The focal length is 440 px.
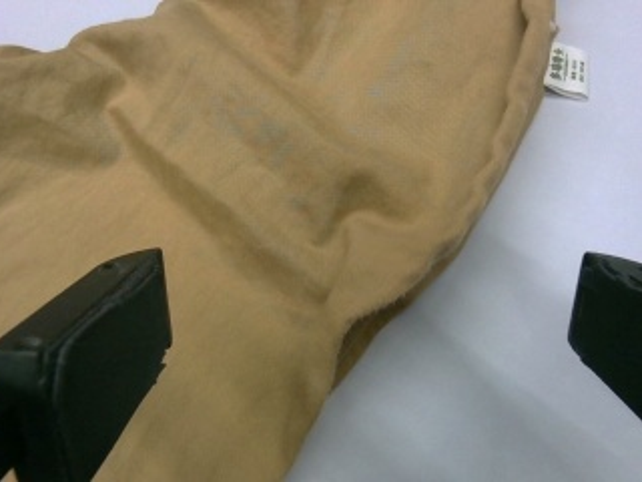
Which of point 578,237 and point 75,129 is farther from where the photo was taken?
point 75,129

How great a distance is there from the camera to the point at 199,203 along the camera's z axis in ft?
0.483

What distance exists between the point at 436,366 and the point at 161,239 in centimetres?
9.6

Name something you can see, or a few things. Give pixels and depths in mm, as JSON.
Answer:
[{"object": "white label", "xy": [566, 73], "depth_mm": 175}, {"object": "shorts", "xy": [239, 181], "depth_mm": 147}]

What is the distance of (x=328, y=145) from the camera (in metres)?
0.145

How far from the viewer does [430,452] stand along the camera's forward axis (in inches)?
4.37

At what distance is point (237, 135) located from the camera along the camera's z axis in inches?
6.04

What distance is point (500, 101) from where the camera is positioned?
0.488ft

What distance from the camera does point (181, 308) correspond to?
0.135m

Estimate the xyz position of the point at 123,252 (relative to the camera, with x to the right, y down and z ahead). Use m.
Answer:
(-0.063, 0.004, 0.141)

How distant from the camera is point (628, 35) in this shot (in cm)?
18.3

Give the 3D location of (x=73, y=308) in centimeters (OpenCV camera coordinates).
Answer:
(-3.8, 1.0, 6.7)

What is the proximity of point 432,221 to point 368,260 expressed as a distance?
0.076 feet

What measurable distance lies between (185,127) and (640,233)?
0.517ft

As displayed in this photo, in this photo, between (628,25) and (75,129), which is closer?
(75,129)

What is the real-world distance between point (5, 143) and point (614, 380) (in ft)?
0.640

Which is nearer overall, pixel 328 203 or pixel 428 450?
pixel 428 450

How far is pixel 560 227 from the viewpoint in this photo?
140 mm
